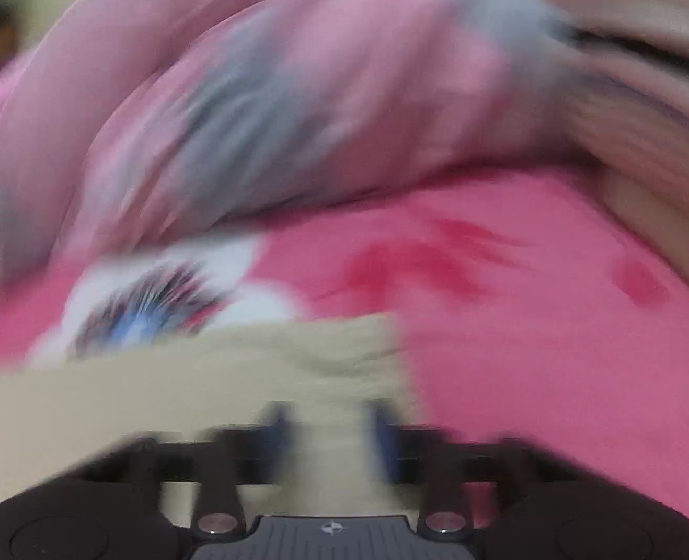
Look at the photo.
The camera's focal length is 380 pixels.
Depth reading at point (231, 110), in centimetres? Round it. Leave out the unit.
27

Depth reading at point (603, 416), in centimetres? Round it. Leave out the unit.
14

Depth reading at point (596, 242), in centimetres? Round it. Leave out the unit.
24

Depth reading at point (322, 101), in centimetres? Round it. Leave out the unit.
27

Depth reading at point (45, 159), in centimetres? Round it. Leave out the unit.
30

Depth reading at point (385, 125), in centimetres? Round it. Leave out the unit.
28

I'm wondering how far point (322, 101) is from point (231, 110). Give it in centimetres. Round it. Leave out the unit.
7

